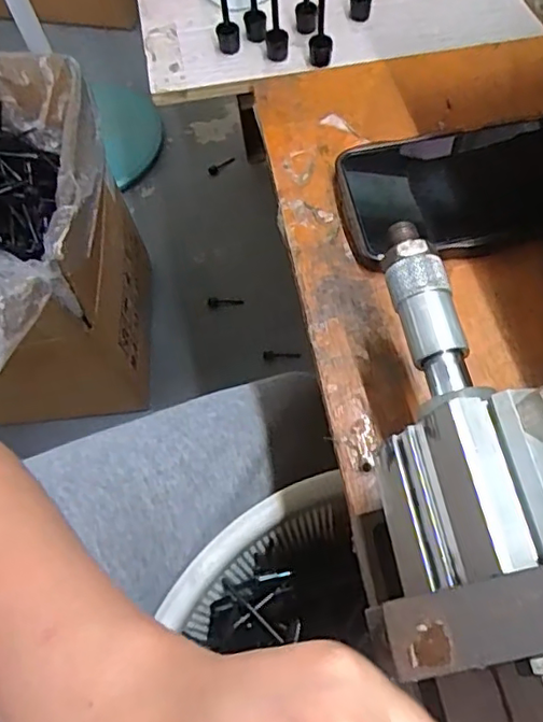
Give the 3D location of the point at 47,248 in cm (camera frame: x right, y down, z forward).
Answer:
(-23.3, -12.2, 66.0)

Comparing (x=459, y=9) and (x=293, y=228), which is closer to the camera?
(x=293, y=228)

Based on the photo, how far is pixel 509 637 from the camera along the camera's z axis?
16.2 cm

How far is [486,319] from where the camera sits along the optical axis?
31.0 centimetres

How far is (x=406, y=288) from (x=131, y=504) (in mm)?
275

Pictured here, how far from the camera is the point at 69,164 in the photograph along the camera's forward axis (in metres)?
0.72

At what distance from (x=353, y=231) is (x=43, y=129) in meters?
0.67

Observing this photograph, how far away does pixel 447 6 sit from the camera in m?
0.41

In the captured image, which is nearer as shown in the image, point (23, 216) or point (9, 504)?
point (9, 504)

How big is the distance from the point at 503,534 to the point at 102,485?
31.8 cm

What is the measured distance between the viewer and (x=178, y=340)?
112.4cm

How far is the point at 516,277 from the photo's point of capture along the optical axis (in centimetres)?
31.3

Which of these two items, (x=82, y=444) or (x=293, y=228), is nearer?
(x=293, y=228)

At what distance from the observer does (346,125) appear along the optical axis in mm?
361

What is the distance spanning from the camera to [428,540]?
0.673ft

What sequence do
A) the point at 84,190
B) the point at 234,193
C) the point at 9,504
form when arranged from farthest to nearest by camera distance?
1. the point at 234,193
2. the point at 84,190
3. the point at 9,504

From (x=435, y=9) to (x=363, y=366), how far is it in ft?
0.93

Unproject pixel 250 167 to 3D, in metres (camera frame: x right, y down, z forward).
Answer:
(-0.041, -0.400, 1.235)

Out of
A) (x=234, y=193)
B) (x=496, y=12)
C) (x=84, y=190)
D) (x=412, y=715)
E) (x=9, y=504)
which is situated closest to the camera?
(x=412, y=715)

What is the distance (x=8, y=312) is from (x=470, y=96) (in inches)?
18.98

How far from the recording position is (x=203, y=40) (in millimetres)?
402

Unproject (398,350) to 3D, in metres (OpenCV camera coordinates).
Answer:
(0.063, -0.006, 0.303)

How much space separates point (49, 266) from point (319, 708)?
0.59 meters
